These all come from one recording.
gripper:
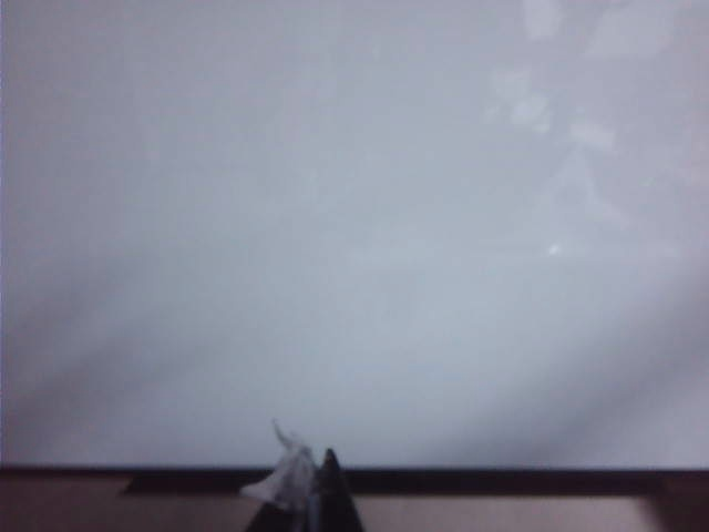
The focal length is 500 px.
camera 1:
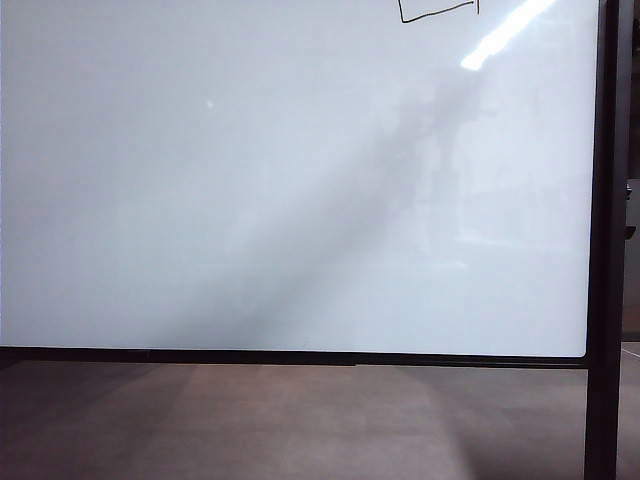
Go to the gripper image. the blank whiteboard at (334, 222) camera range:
46.7cm
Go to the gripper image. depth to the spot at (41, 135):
45.7cm
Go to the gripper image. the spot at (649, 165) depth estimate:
44.1cm
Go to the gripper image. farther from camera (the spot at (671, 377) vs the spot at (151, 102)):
The spot at (671, 377)
